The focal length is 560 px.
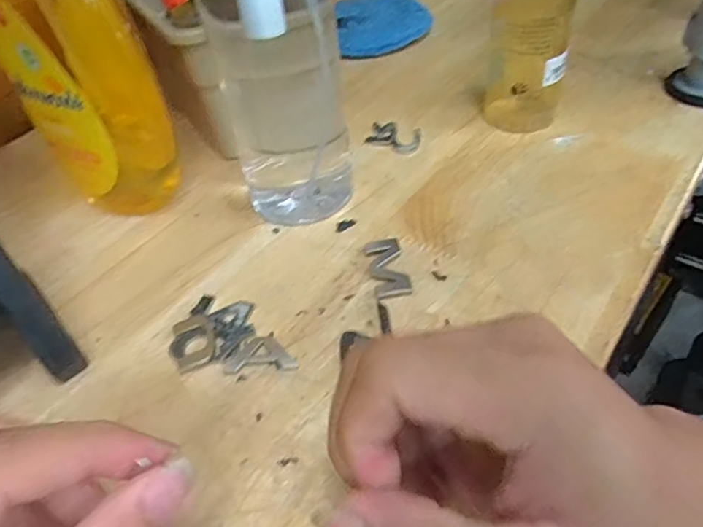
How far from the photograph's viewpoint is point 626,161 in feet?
1.17

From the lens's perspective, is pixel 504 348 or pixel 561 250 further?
pixel 561 250

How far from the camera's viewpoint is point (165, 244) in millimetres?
343

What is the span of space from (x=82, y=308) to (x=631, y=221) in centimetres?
31.3

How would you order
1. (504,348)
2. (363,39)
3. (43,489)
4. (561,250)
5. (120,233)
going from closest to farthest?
(43,489) → (504,348) → (561,250) → (120,233) → (363,39)

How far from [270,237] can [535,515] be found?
22.9cm

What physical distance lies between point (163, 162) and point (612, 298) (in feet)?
0.93

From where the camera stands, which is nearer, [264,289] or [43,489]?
[43,489]

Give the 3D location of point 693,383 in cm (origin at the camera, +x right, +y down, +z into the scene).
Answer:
(62.8, 22.0, 102.6)

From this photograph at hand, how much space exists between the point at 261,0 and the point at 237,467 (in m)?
0.21

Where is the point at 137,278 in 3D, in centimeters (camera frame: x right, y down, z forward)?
(-12.4, 0.9, 32.5)

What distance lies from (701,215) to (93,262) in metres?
1.19

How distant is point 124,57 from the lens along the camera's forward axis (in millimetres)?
343

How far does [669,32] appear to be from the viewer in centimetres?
46.0

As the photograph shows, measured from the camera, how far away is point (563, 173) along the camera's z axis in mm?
356

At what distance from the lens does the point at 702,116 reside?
1.228 ft

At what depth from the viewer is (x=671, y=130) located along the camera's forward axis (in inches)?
14.50

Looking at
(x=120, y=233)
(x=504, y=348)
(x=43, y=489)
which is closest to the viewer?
(x=43, y=489)

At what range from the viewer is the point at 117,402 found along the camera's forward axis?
0.26 meters

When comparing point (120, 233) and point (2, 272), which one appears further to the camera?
point (120, 233)

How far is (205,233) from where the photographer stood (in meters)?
0.35

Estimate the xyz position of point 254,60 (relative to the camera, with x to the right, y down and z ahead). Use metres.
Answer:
(-0.050, -0.104, 0.286)

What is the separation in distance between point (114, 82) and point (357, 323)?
0.708ft
